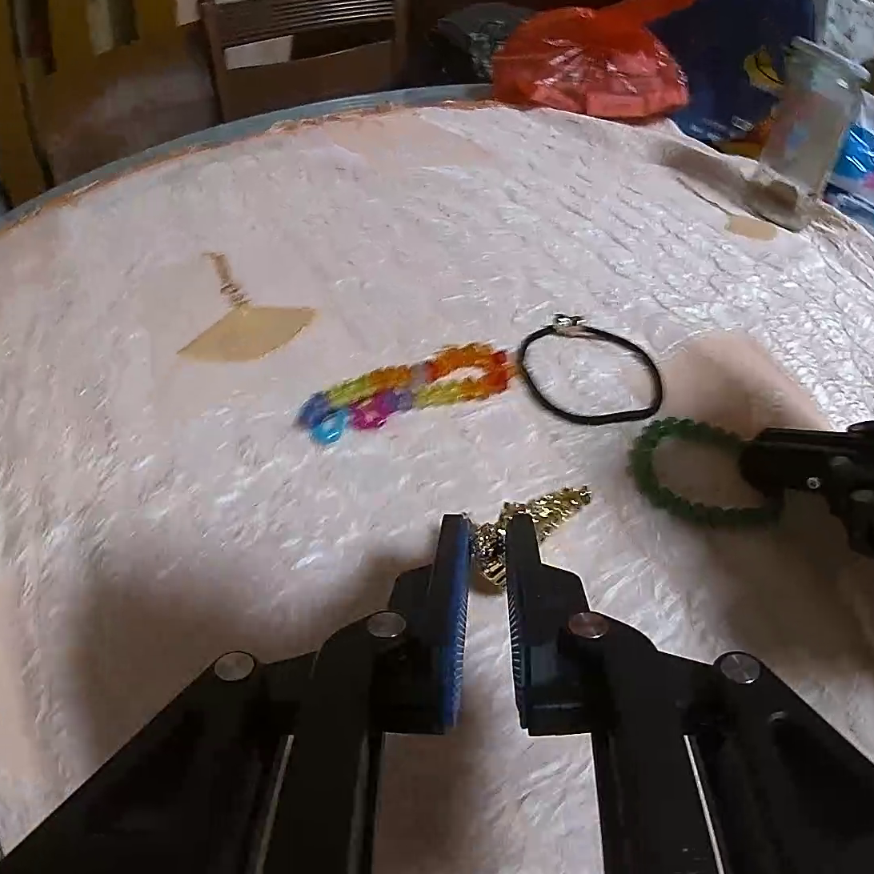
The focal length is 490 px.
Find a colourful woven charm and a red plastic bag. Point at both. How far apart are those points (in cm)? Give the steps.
Colourful woven charm: pixel (362, 402), depth ≈ 19.7 cm
Red plastic bag: pixel (575, 58), depth ≈ 44.9 cm
Offset across the image ≈ 41.4 cm
Depth offset = 44.9 - 19.7 = 25.2 cm
Straight-line distance = √(offset across the image² + depth offset²) = √(41.4² + 25.2²) = 48.5 cm
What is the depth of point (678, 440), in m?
0.201
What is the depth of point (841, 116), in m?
0.278
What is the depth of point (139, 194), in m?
0.323
